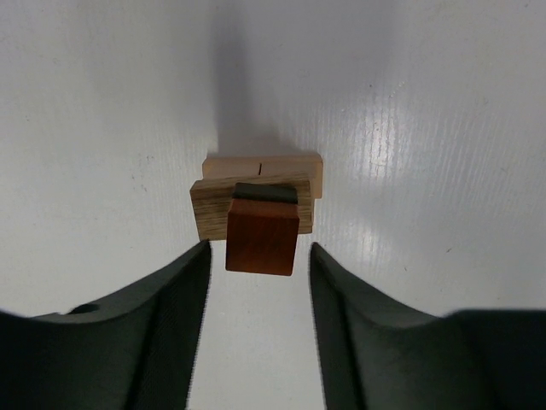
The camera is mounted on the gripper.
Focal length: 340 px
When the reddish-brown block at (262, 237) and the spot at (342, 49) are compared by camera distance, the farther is the spot at (342, 49).
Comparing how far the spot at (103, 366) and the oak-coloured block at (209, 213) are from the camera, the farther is the oak-coloured block at (209, 213).
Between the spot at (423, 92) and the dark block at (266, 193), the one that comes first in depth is the dark block at (266, 193).
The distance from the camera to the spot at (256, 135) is 21.1 cm.
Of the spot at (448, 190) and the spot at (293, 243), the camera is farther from the spot at (448, 190).
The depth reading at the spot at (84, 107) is 20.7 cm.
